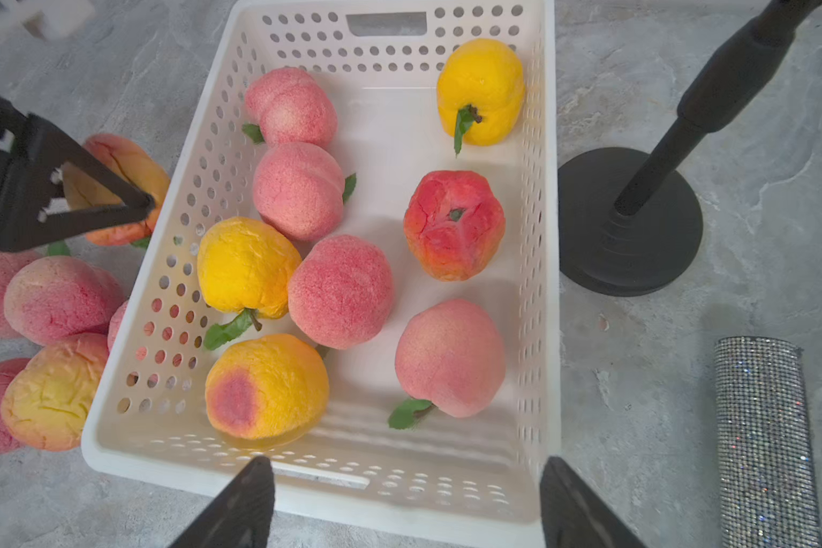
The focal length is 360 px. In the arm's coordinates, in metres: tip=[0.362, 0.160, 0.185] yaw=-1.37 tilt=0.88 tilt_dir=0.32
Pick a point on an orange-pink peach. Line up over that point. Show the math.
Orange-pink peach: at (450, 355)
Where the gripper would land: (439, 447)
Offset right in the image ~ 0.011 m
Offset up in the image ~ 0.047 m
Image right, in the arm's axes = (cos(yaw), sin(yaw)) = (cos(-1.37), sin(-1.37)) = (0.199, -0.980)
Image up, in the arm's axes = (-sin(yaw), cos(yaw)) = (0.980, 0.199)
Move = offset right * image right + offset up * image up = 0.011 * (0.199, -0.980) + 0.047 * (0.980, 0.199) = (0.048, -0.001) m
Target = tip + move = (0.362, 0.160) + (0.048, -0.001) = (0.410, 0.159) m
Distance to move = sqrt(0.048**2 + (-0.001)**2) = 0.048 m
Lined up to begin with (within 0.02 m)? 0.048 >= 0.02, so no
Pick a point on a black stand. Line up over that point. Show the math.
Black stand: at (628, 203)
Where the gripper would land: (439, 447)
Offset right in the image ~ 0.138 m
Offset up in the image ~ 0.147 m
Image right, in the arm's axes = (cos(yaw), sin(yaw)) = (cos(-1.37), sin(-1.37)) = (0.199, -0.980)
Image up, in the arm's axes = (-sin(yaw), cos(yaw)) = (0.980, 0.199)
Move = offset right * image right + offset up * image up = 0.138 * (0.199, -0.980) + 0.147 * (0.980, 0.199) = (0.172, -0.106) m
Target = tip + move = (0.362, 0.160) + (0.172, -0.106) = (0.534, 0.054) m
Distance to move = sqrt(0.172**2 + (-0.106)**2) = 0.202 m
Lined up to begin with (within 0.02 m)? 0.202 >= 0.02, so no
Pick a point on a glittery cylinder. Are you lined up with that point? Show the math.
Glittery cylinder: at (768, 482)
Where the gripper would land: (439, 447)
Offset right in the image ~ 0.176 m
Offset up in the image ~ -0.012 m
Image right, in the arm's axes = (cos(yaw), sin(yaw)) = (cos(-1.37), sin(-1.37)) = (0.199, -0.980)
Image up, in the arm's axes = (-sin(yaw), cos(yaw)) = (0.980, 0.199)
Move = offset right * image right + offset up * image up = 0.176 * (0.199, -0.980) + (-0.012) * (0.980, 0.199) = (0.023, -0.175) m
Target = tip + move = (0.362, 0.160) + (0.023, -0.175) = (0.385, -0.015) m
Distance to move = sqrt(0.023**2 + (-0.175)**2) = 0.177 m
Lined up (within 0.02 m)? 0.177 >= 0.02, so no
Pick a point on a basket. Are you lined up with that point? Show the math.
Basket: at (407, 31)
Where the gripper would land: (439, 447)
Offset right in the image ~ -0.016 m
Offset up in the image ~ 0.308 m
Image right, in the arm's axes = (cos(yaw), sin(yaw)) = (cos(-1.37), sin(-1.37)) = (0.199, -0.980)
Image up, in the arm's axes = (-sin(yaw), cos(yaw)) = (0.980, 0.199)
Move = offset right * image right + offset up * image up = -0.016 * (0.199, -0.980) + 0.308 * (0.980, 0.199) = (0.299, 0.077) m
Target = tip + move = (0.362, 0.160) + (0.299, 0.077) = (0.661, 0.237) m
Distance to move = sqrt(0.299**2 + 0.077**2) = 0.309 m
Lined up (within 0.02 m)? 0.309 >= 0.02, so no
